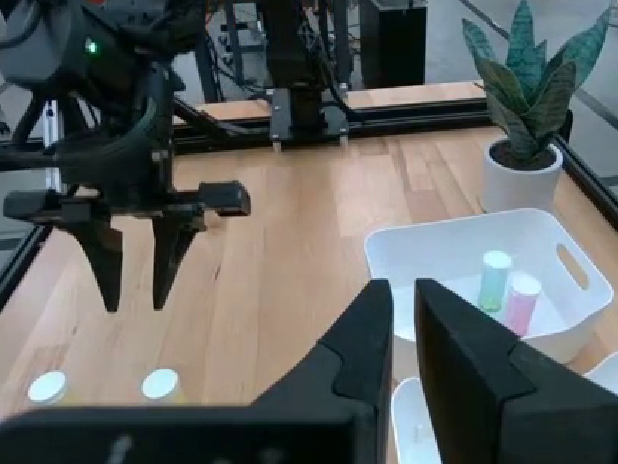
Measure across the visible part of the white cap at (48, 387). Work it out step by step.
Actual size ≈ 2.9 cm
Endpoints: (28, 387), (66, 387)
Size in pixels = 66 - 28 = 38 px
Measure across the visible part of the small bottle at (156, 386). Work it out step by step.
Actual size ≈ 3.0 cm
Endpoints: (141, 386), (180, 386)
Size in pixels = 180 - 141 = 39 px
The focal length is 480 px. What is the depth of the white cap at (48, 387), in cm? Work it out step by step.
Distance = focal length * actual size / size in pixels = 480 * 2.9 / 38 = 36.6 cm
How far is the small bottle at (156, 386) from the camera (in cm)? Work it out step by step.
Distance = focal length * actual size / size in pixels = 480 * 3.0 / 39 = 36.9 cm
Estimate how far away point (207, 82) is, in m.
2.11
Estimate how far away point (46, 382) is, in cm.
37.1
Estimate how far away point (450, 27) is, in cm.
380.3
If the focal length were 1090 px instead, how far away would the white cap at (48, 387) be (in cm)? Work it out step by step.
Distance = focal length * actual size / size in pixels = 1090 * 2.9 / 38 = 83.2 cm
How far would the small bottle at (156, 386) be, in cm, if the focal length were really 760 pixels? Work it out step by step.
Distance = focal length * actual size / size in pixels = 760 * 3.0 / 39 = 58.5 cm
